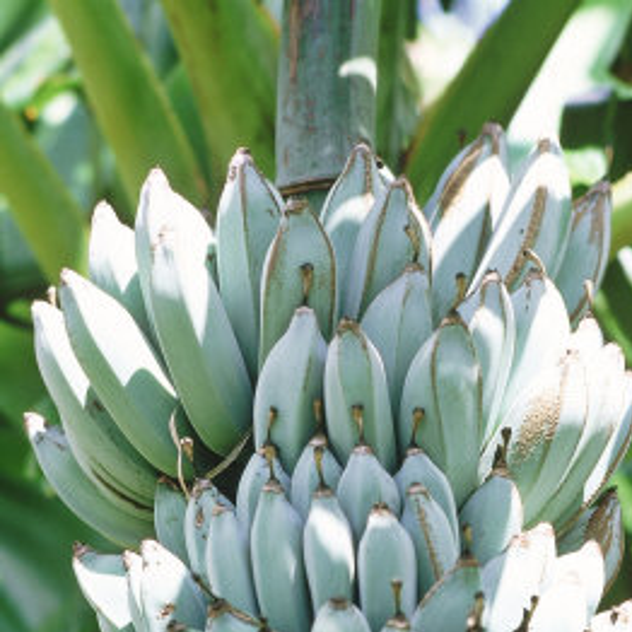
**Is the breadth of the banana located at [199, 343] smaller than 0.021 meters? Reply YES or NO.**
NO

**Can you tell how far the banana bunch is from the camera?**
1.15 meters

